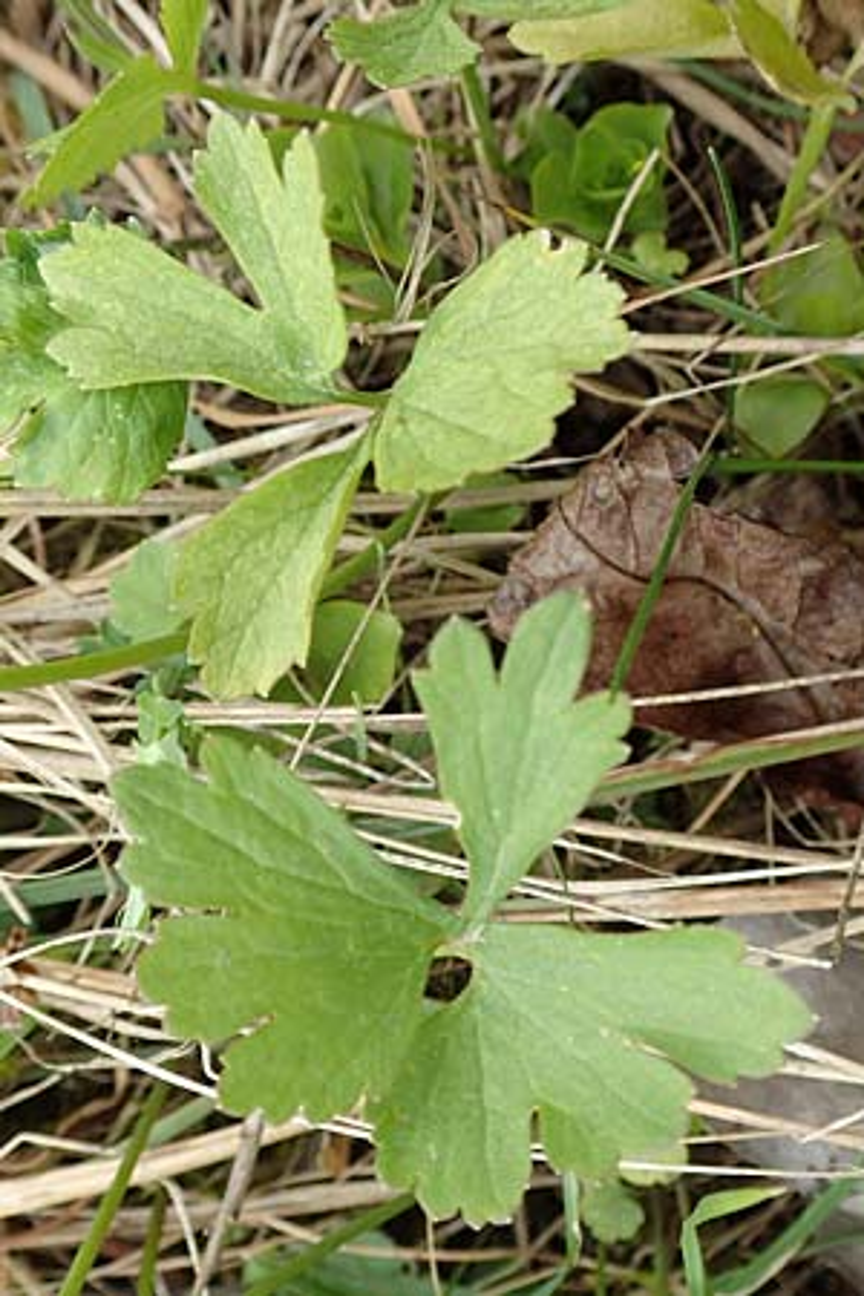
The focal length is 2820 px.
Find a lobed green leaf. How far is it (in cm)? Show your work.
Location: (516, 738)
Endpoints: (485, 920), (540, 603)
Apparent size = sqrt((540 - 485)**2 + (920 - 603)**2) = 322 px
Actual size ~ 2.4 cm
Depth = focal length * actual size / apparent size = 2820 * 2.4 / 322 = 21.0 cm
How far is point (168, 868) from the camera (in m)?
0.212
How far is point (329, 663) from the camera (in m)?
0.253
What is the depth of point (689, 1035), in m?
0.207
